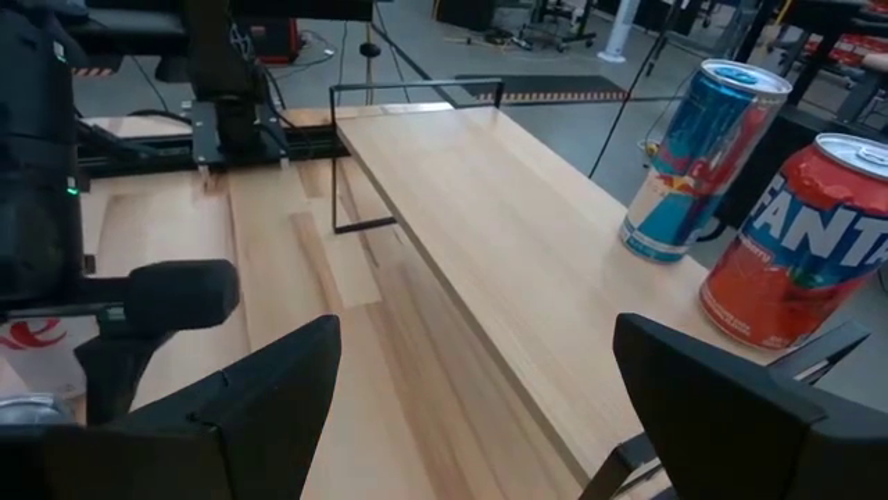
Q: Any idea how wide the blue can near (736, 96) is? Reply in plain English.
A: I'd put it at 55 mm.
Q: So how far is the blue can near (736, 96) from the red can near (806, 252)? Reply in plain English.
A: Around 97 mm.
Q: i need the depth for the blue can near (736, 96)
Reply in plain English.
A: Estimated at 262 mm.
Q: Estimate the camera's range to the red can near (806, 252). Reply in plain English.
A: Looks like 238 mm.
